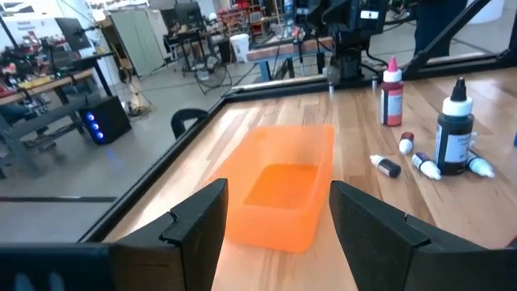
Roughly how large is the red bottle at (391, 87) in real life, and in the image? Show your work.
Physical span ≈ 11.6 cm
Opposite edges: (391, 57), (391, 125)
Apparent span = 125 - 57 = 68 px
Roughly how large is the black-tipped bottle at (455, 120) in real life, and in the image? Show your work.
Physical span ≈ 11.8 cm
Opposite edges: (447, 174), (462, 78)
Apparent span = √((462 - 447)² + (174 - 78)²) = 97 px
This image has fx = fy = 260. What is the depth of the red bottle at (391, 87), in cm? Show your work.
Distance from the camera = focal length × physical span / apparent span = 260 × 11.6 / 68 = 44.4 cm
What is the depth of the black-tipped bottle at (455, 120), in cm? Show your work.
Distance from the camera = focal length × physical span / apparent span = 260 × 11.8 / 97 = 31.6 cm
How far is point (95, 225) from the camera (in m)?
0.357
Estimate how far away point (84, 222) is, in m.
1.857
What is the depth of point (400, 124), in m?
0.468
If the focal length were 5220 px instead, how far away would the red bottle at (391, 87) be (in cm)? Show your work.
Distance from the camera = focal length × physical span / apparent span = 5220 × 11.6 / 68 = 890.5 cm
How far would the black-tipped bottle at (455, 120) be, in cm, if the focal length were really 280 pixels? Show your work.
Distance from the camera = focal length × physical span / apparent span = 280 × 11.8 / 97 = 34.1 cm
